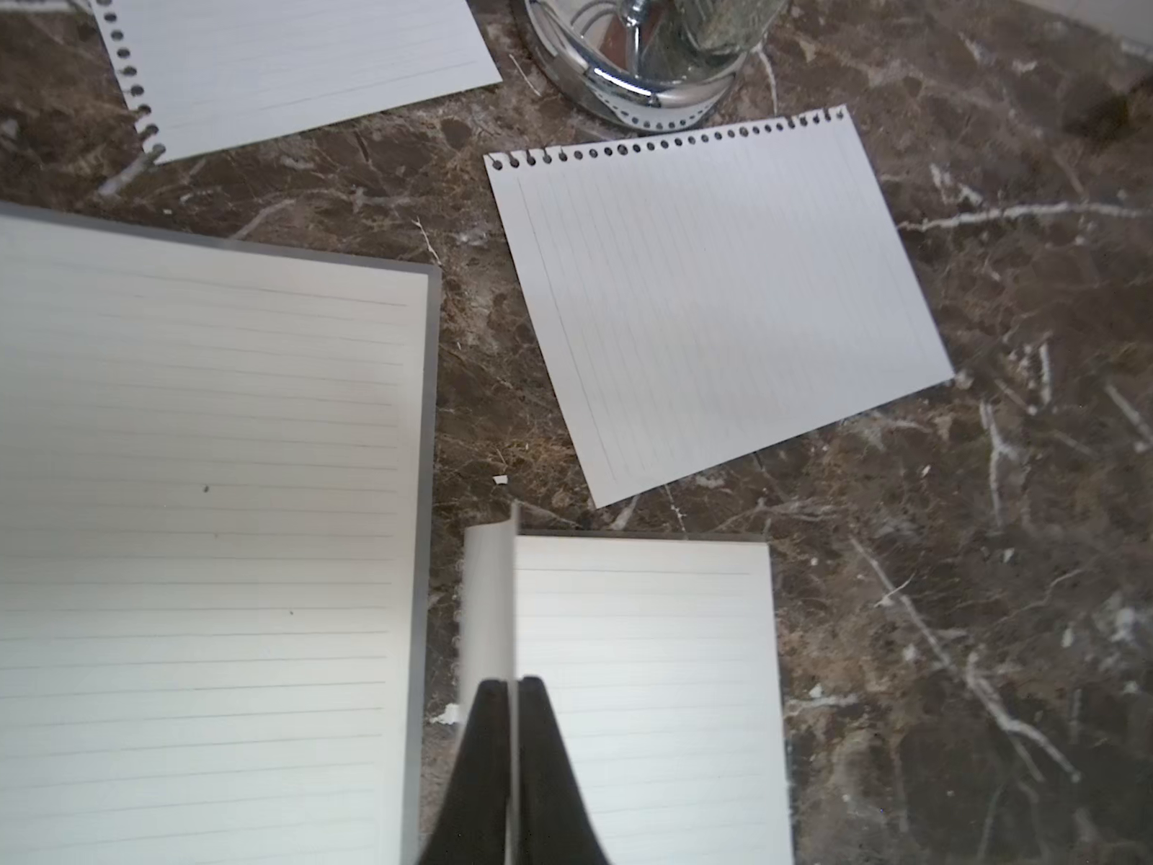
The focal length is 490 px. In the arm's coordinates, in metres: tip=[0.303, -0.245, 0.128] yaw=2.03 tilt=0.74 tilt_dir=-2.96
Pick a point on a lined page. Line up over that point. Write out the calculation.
Lined page: pixel (644, 620)
Going straight down, the gripper lands at: (440, 626)
Error right in the image ≈ 0.091 m
Error up in the image ≈ 0.000 m
Image right, in the arm's axes = (cos(yaw), sin(yaw)) = (cos(2.03), sin(2.03)) = (-0.443, 0.896)
Image up, in the arm's axes = (-sin(yaw), cos(yaw)) = (-0.896, -0.443)
Move = error right × image right + error up × image up = 0.091 × (-0.443, 0.896) + 0.000 × (-0.896, -0.443) = (-0.040, 0.082) m
Goal = tip + move = (0.303, -0.245) + (-0.040, 0.082) = (0.263, -0.163) m
Distance to move = √((-0.040)² + 0.082²) = 0.091 m
Already lined up (within 0.02 m)? 0.091 ≥ 0.02, so no
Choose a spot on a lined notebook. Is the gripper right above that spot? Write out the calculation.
Lined notebook: pixel (231, 73)
Going straight down, the gripper lands at: (440, 626)
Error right in the image ≈ -0.107 m
Error up in the image ≈ 0.238 m
Image right, in the arm's axes = (cos(yaw), sin(yaw)) = (cos(2.03), sin(2.03)) = (-0.443, 0.896)
Image up, in the arm's axes = (-sin(yaw), cos(yaw)) = (-0.896, -0.443)
Move = error right × image right + error up × image up = -0.107 × (-0.443, 0.896) + 0.238 × (-0.896, -0.443) = (-0.166, -0.201) m
Goal = tip + move = (0.303, -0.245) + (-0.166, -0.201) = (0.137, -0.446) m
Distance to move = √((-0.166)² + (-0.201)²) = 0.261 m
Lined up (within 0.02 m)? 0.261 ≥ 0.02, so no
